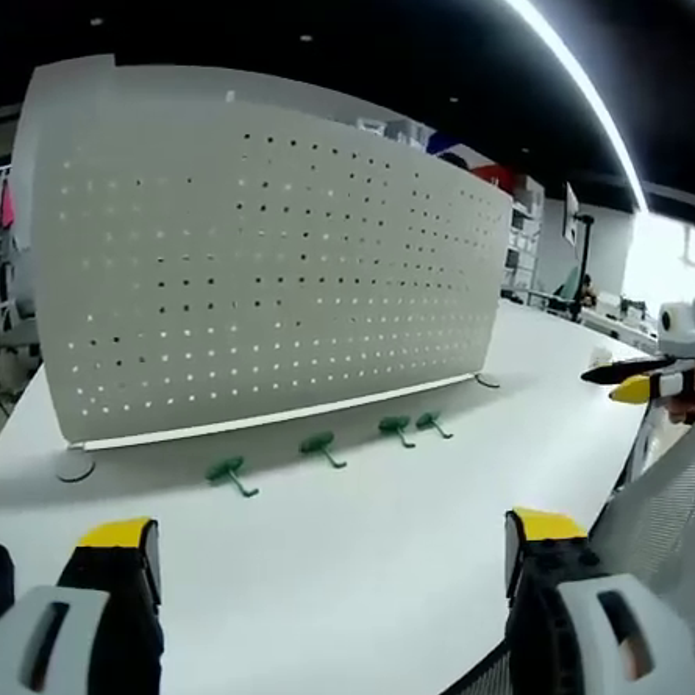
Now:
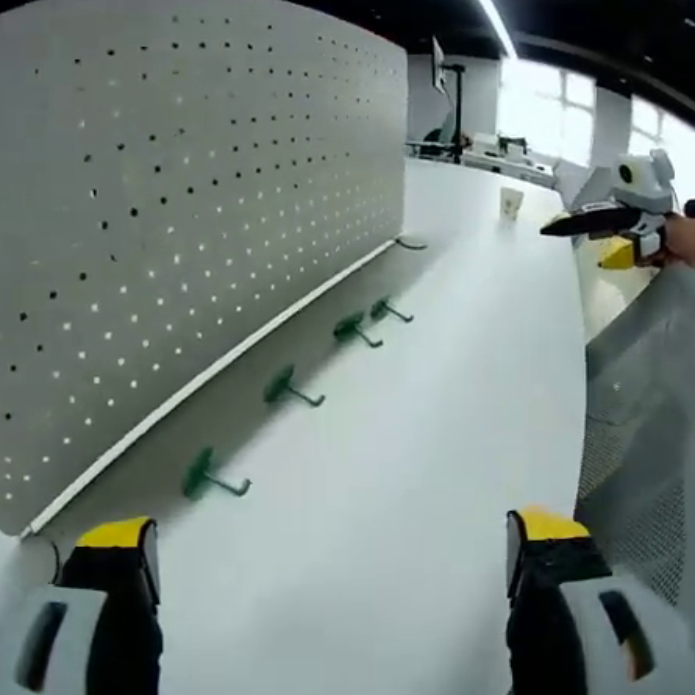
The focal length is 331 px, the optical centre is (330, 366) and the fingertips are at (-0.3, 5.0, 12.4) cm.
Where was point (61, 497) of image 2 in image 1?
[117, 440]
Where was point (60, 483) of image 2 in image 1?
[123, 430]
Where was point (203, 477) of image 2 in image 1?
[227, 474]
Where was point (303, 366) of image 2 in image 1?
[342, 440]
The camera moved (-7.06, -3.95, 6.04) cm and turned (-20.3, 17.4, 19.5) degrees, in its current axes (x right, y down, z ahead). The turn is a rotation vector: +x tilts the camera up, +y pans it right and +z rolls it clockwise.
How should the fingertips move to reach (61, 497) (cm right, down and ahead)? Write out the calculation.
Match in image 1: (117, 440)
Lens distortion: too large to triangulate
Estimated depth ≈ 20.1 cm
Right of the camera ≈ -23.6 cm
Down from the camera ≈ 11.5 cm
Offset = (right, down, depth) - fingertips = (-23.6, 11.5, 20.1) - (-0.3, 5.0, 12.4) = (-23.3, 6.5, 7.7) cm
Between the fingers? no
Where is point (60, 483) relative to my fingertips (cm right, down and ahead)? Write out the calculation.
Match in image 1: (123, 430)
Lens distortion: too large to triangulate
Estimated depth ≈ 19.8 cm
Right of the camera ≈ -23.0 cm
Down from the camera ≈ 9.9 cm
Offset = (right, down, depth) - fingertips = (-23.0, 9.9, 19.8) - (-0.3, 5.0, 12.4) = (-22.7, 4.9, 7.4) cm
Between the fingers? no
